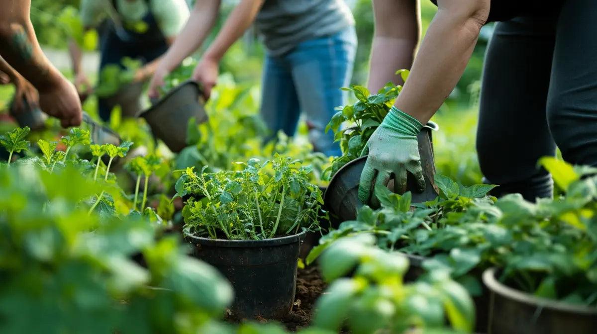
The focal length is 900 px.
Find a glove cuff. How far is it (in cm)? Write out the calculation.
Pixel: (402, 122)
Edge pixels: (387, 115), (420, 130)
Apparent span = sqrt((420 - 387)^2 + (130 - 115)^2) = 36 px
Physical span ≈ 7.1 cm
Distance = focal length * physical span / apparent span = 900 * 7.1 / 36 = 177.5 cm
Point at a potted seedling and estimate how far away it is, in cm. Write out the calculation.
Pixel: (251, 228)
Edge pixels: (241, 164), (268, 318)
Apparent span = sqrt((268 - 241)^2 + (318 - 164)^2) = 156 px
Physical span ≈ 31.7 cm
Distance = focal length * physical span / apparent span = 900 * 31.7 / 156 = 182.9 cm
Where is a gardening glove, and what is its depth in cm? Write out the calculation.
Pixel: (392, 155)
Edge pixels: (373, 205), (408, 115)
Apparent span = sqrt((408 - 373)^2 + (205 - 115)^2) = 97 px
Physical span ≈ 18.7 cm
Distance = focal length * physical span / apparent span = 900 * 18.7 / 97 = 173.5 cm
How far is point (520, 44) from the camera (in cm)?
212.6
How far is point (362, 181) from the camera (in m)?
1.781
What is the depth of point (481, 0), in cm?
168.8
